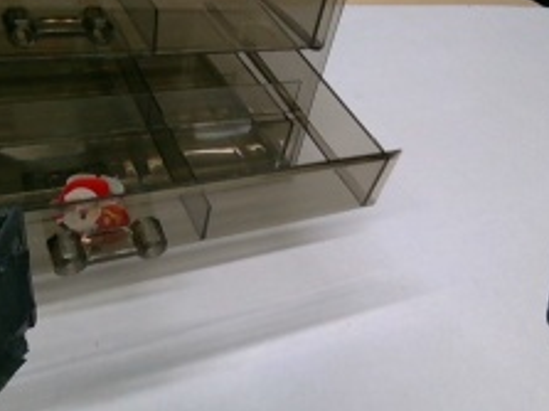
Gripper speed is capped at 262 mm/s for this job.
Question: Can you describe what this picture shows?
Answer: A smoky, see-through plastic organizer stands on a white surface with its lower drawer pulled open and a small red and white Santa figure at the front.

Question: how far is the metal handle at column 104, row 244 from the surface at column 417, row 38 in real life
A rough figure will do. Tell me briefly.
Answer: Roughly 38 cm in a straight line.

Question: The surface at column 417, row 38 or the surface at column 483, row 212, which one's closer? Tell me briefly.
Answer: The surface at column 483, row 212.

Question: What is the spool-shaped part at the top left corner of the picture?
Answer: a drawer handle

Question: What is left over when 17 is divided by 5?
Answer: a remainder of 2

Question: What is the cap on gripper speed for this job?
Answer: The gripper speed is capped at 262 mm/s.

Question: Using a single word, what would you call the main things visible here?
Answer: drawers

